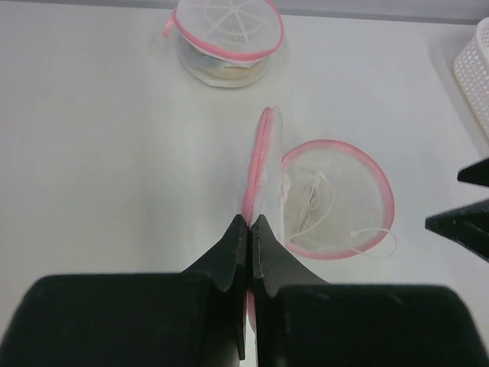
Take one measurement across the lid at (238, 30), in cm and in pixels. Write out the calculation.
True size ≈ 18.8 cm
Edges: (163, 30), (283, 30)
Apparent size = 283 - 163 = 120 px
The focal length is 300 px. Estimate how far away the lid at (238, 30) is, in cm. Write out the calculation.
Distance = focal length × true size / apparent size = 300 × 18.8 / 120 = 47.0 cm
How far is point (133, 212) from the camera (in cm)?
42.6
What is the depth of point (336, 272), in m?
0.456
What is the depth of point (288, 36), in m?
0.584
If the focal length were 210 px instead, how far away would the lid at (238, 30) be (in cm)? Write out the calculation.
Distance = focal length × true size / apparent size = 210 × 18.8 / 120 = 32.9 cm
